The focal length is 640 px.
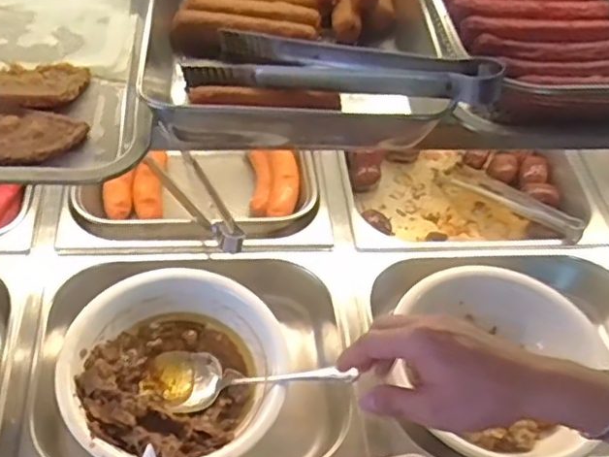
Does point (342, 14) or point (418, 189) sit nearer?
point (342, 14)

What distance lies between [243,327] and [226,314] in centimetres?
2.3

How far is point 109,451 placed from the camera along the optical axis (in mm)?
547

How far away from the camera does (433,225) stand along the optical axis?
832 millimetres

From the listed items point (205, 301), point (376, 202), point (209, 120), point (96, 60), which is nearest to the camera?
point (209, 120)

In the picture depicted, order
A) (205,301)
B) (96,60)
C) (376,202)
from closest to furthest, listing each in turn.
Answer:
(96,60), (205,301), (376,202)

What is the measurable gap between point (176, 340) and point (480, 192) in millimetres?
439

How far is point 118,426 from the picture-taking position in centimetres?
57.0

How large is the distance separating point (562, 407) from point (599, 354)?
30.5 cm

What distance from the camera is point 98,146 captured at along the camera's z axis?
422mm

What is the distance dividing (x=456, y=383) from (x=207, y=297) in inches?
12.63

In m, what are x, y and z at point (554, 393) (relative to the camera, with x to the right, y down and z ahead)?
(0.156, 0.104, 0.410)

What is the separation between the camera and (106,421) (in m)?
0.564

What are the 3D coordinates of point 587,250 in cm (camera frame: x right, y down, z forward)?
(32.2, 2.6, 75.8)

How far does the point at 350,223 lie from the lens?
756mm

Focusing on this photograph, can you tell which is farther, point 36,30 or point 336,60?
point 36,30

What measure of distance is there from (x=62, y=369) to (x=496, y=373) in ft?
1.279

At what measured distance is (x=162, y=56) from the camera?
467mm

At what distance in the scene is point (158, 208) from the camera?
80.5cm

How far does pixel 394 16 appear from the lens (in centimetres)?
52.6

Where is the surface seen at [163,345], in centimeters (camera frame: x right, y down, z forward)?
(-14.9, 12.4, 66.3)

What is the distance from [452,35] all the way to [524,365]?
228 mm

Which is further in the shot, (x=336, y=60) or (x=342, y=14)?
(x=342, y=14)
